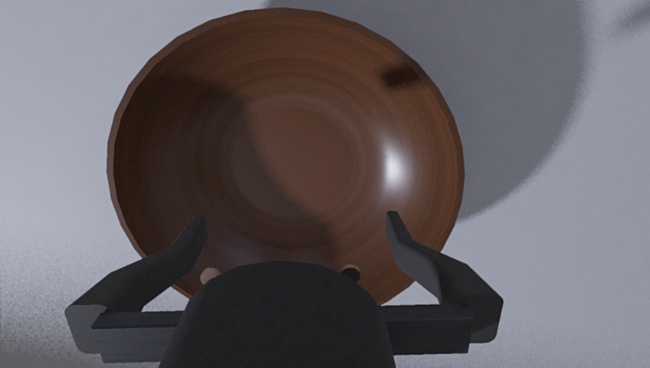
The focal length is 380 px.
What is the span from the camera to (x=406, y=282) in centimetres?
21.1

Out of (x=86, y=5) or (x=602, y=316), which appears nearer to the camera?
(x=86, y=5)

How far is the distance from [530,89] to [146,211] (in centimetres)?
21.8

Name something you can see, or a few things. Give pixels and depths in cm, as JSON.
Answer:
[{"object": "bowl", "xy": [285, 147], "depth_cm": 21.7}]

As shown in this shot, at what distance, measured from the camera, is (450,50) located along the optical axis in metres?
0.20

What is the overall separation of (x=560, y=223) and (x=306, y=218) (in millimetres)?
166

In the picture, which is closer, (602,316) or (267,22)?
(267,22)

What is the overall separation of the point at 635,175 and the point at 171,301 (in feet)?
1.04

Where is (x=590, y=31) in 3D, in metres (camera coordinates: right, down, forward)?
(0.137, -0.079, 0.196)

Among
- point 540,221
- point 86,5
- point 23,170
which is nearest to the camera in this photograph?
point 86,5

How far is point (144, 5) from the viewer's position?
186 mm

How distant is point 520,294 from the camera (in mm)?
276

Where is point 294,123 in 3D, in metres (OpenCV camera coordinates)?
(-0.017, -0.034, 0.210)

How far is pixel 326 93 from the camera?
0.664ft

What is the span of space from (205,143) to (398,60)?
0.11 m

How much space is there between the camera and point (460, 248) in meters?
0.26

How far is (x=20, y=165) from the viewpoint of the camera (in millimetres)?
222

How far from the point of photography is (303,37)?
168 millimetres
